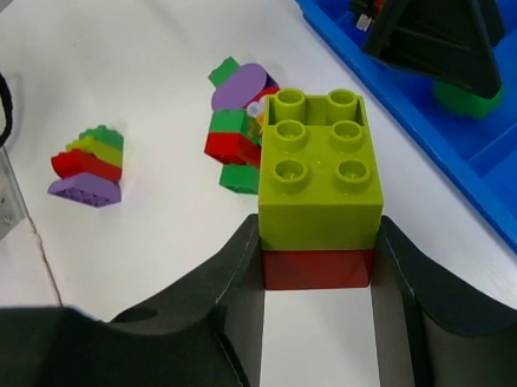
Input: Seen from the camera, is the motion right or left when the hand shifts sideways from where the purple curved plastic brick at pixel [90, 189] is to where the red lego brick at pixel [345, 268] is?
Output: right
Input: In image coordinates where x increases rightward, what sign, positive or negative, does the horizontal displacement from the red lego brick at pixel [345, 268] to the purple curved plastic brick at pixel [90, 189] have?
Output: negative
Input: If this were one lens of a stereo pair, which would show the smaller disparity between left and right images: the red lego brick at pixel [345, 268] or the purple curved plastic brick at pixel [90, 189]?
Output: the purple curved plastic brick
